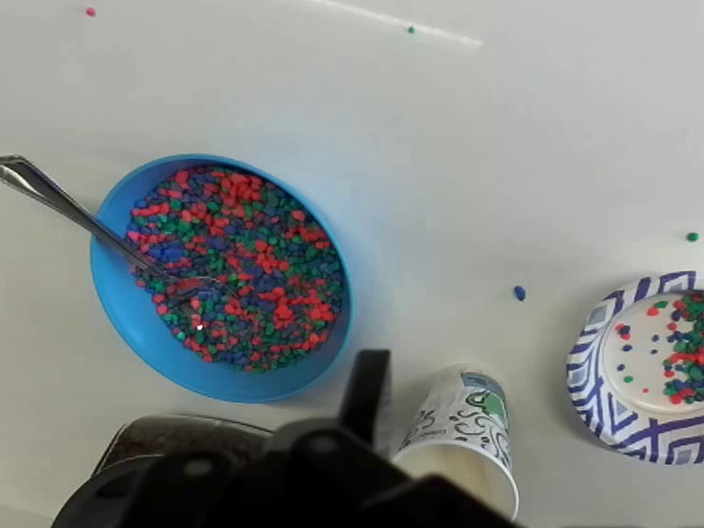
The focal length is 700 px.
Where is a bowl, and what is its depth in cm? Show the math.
Pixel: (128, 300)
Edge pixels: (103, 200), (339, 357)
Size in the image = sqrt((339 - 103)^2 + (357 - 200)^2) = 283 px
True size ≈ 17.8 cm
Depth = focal length * true size / size in the image = 700 * 17.8 / 283 = 44.0 cm
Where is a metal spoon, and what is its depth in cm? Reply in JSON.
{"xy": [56, 195], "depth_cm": 42.2}
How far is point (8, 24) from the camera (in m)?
0.455
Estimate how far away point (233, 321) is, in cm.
49.1
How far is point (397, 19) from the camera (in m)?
0.424
